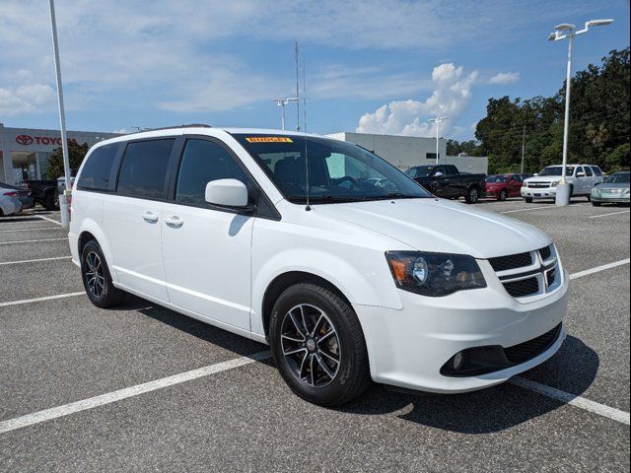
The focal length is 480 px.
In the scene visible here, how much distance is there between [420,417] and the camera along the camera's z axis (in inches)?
116

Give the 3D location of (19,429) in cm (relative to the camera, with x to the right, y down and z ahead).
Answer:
(-177, 115, 288)

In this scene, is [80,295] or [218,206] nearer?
[218,206]

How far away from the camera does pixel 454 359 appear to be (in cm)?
261

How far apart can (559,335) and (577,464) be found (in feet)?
3.00

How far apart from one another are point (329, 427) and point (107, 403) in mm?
1492

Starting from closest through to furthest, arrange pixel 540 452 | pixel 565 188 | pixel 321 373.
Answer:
pixel 540 452, pixel 321 373, pixel 565 188

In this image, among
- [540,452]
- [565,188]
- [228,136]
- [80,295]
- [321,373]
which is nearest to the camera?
[540,452]

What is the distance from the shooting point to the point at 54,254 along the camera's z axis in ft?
30.7

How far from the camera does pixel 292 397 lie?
322 centimetres

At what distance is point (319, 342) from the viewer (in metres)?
3.05

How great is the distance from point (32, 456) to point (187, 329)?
6.84 feet

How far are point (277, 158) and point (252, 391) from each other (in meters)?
1.71

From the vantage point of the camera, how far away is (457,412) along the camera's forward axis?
299 centimetres

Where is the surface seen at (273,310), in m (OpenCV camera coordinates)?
(-0.28, 0.50, 3.23)

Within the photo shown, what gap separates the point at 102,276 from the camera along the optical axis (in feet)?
17.3

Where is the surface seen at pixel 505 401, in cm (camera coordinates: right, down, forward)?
(123, 107, 311)

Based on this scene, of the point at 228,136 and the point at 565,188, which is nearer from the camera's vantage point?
the point at 228,136

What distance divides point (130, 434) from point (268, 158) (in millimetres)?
2068

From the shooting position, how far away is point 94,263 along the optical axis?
211 inches

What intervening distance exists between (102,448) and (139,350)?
4.94 ft

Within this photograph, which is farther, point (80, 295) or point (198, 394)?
point (80, 295)

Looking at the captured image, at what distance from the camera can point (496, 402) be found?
310 cm
